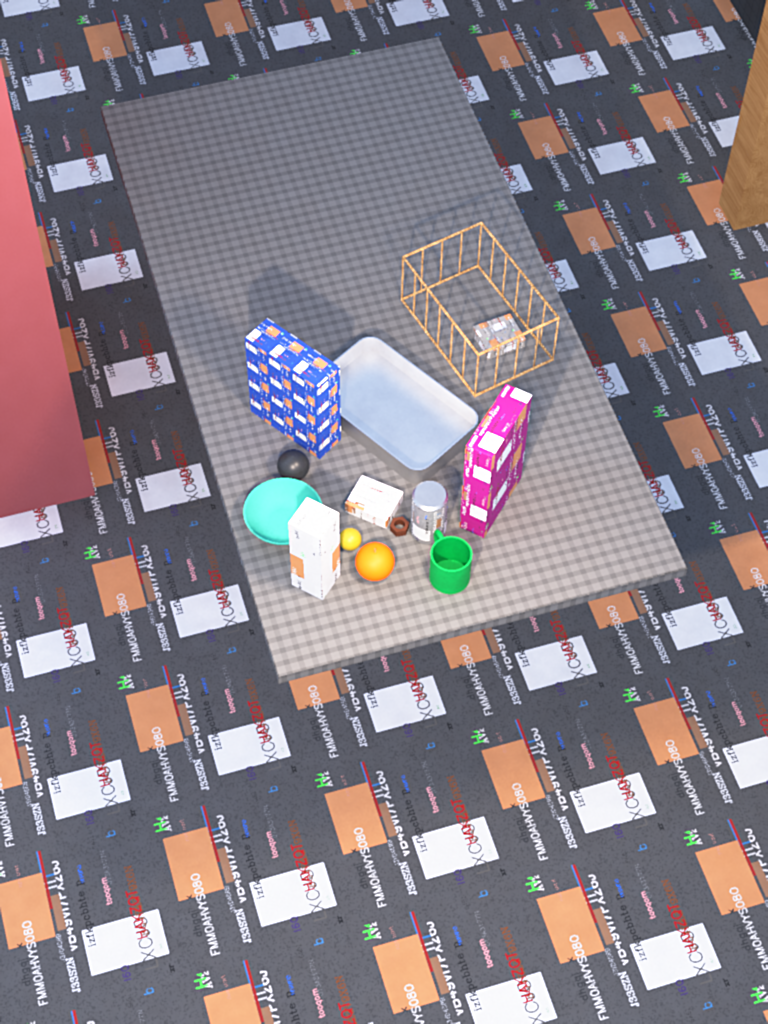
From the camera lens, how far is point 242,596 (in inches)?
173.03

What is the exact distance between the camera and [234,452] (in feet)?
11.647

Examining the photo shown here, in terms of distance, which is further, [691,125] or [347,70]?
[691,125]

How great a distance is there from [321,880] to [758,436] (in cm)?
162.6

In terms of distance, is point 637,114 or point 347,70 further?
point 637,114

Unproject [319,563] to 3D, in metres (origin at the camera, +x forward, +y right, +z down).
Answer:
(3.266, -0.115, 0.092)

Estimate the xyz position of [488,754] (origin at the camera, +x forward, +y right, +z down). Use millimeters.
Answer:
(4171, 238, 553)

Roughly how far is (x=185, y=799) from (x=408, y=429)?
1079mm

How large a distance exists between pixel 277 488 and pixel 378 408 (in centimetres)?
28.3

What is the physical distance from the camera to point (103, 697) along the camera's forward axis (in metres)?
4.241

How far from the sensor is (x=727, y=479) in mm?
4598

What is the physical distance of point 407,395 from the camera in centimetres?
362.7

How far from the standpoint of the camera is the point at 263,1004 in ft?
12.620

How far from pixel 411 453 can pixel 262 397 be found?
0.308 metres

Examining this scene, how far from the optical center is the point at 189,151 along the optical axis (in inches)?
157.13

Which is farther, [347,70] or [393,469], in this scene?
[347,70]

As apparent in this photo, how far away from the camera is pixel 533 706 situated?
13.910 feet
